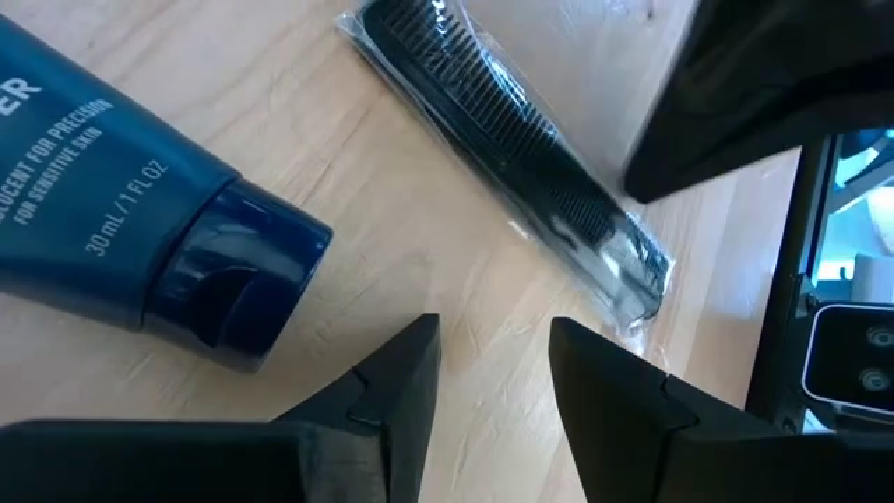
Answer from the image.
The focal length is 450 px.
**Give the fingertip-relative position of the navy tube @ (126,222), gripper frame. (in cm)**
Left 6 centimetres / up 4 centimetres / back 3 centimetres.

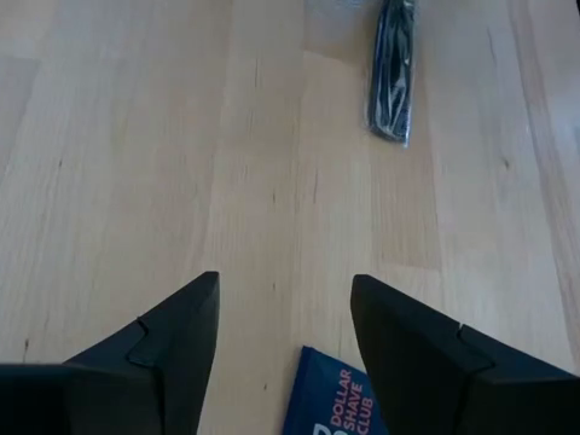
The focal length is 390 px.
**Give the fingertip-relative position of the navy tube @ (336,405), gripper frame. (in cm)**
Right 3 centimetres / down 8 centimetres / forward 4 centimetres.

